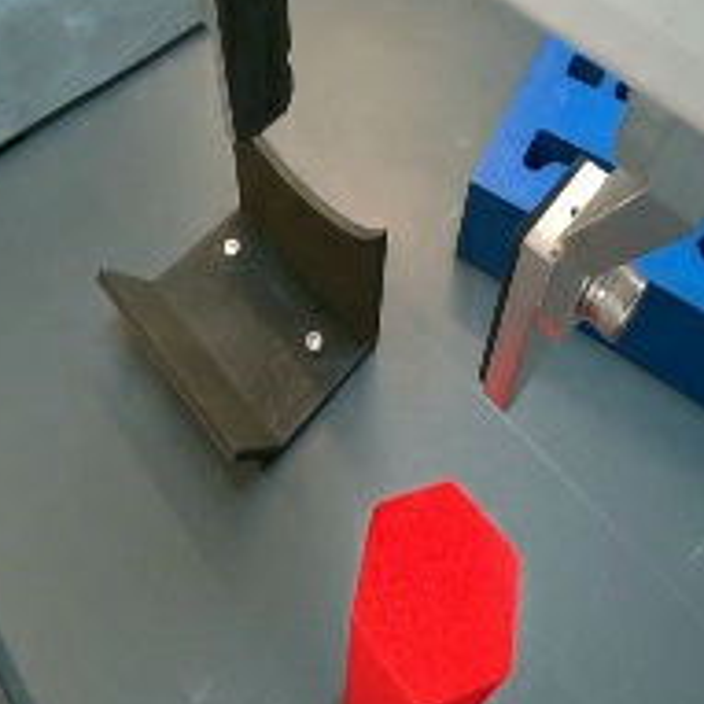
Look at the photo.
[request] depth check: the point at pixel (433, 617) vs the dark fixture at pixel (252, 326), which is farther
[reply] dark fixture
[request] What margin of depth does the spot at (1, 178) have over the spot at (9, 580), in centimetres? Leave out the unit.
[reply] 11.7
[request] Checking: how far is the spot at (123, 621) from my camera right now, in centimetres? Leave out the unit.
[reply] 27.3
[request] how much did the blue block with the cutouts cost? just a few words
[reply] can't tell from the photo
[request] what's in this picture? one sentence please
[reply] a close view of a grey surface with a dark angled holder fixed by two screws, a red hexagonal block in front, and a blue block with cutouts behind a metal gripper finger.
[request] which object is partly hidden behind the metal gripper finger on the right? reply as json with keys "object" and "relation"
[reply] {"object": "blue block with cutouts", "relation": "behind the metal gripper finger"}
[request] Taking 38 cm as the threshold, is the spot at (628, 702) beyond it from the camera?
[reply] no
